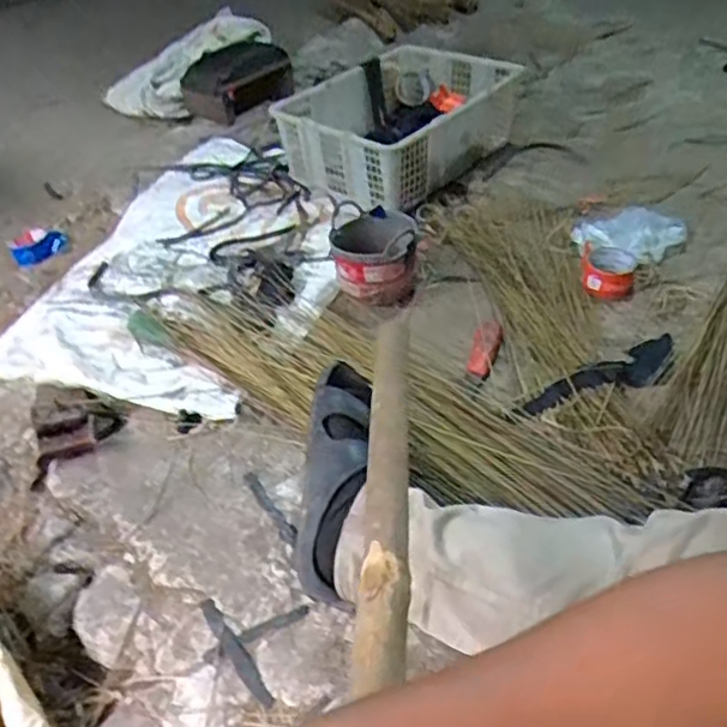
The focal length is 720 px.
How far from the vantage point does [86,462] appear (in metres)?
0.95

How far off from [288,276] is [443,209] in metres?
0.32

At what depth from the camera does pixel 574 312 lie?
1106 mm

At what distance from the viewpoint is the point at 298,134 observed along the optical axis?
1310 mm

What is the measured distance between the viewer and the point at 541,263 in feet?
3.94

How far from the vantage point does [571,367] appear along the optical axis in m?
1.03

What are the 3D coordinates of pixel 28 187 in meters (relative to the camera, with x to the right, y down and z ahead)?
(-0.739, -0.388, 1.589)

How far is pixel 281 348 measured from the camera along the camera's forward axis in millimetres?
1085

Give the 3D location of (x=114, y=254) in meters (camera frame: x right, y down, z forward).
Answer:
(-0.456, -0.199, 1.320)

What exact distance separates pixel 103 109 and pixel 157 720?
4.962ft

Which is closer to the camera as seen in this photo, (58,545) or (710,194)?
(58,545)

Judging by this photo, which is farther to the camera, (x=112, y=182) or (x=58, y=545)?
(x=112, y=182)

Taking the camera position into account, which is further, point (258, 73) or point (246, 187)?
point (258, 73)

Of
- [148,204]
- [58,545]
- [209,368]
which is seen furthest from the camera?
[148,204]

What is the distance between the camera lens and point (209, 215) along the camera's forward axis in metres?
1.36

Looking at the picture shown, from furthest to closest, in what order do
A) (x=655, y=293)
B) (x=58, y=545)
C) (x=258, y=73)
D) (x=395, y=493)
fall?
(x=258, y=73) > (x=655, y=293) > (x=58, y=545) > (x=395, y=493)

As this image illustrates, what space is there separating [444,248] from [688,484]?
0.57 meters

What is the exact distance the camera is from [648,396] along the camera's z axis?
3.191 ft

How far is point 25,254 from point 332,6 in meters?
1.25

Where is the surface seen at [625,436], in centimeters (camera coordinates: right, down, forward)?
(33.4, 9.3, 91.9)

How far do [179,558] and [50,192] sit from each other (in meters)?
1.04

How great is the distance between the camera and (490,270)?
46.91 inches

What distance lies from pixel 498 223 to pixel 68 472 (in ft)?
2.73
